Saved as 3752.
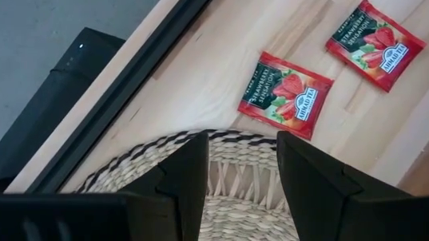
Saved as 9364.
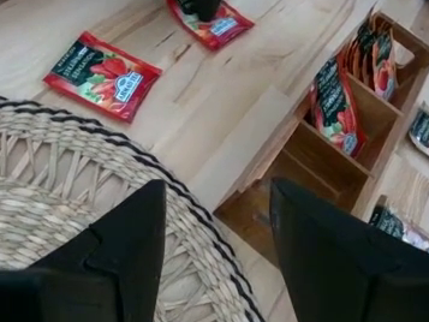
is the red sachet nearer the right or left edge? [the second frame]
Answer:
left
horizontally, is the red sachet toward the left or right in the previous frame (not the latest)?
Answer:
right
